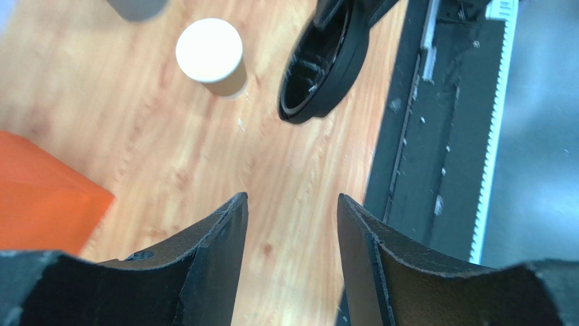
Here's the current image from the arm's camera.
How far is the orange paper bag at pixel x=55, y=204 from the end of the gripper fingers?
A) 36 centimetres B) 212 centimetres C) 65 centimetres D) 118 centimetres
A) 36 centimetres
